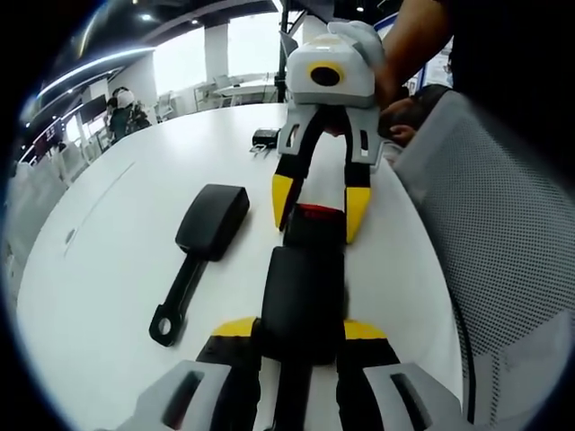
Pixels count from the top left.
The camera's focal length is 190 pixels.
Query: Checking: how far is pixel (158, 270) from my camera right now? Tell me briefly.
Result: Roughly 0.146 meters.
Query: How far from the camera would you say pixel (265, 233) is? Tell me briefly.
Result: It's 0.181 meters away.
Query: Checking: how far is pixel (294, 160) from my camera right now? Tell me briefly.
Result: Estimated at 0.168 meters.
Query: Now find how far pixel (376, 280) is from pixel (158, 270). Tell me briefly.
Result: About 0.203 meters.
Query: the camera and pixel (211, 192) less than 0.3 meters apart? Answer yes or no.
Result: yes
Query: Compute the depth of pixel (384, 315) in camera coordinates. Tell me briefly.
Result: That's 0.129 meters.
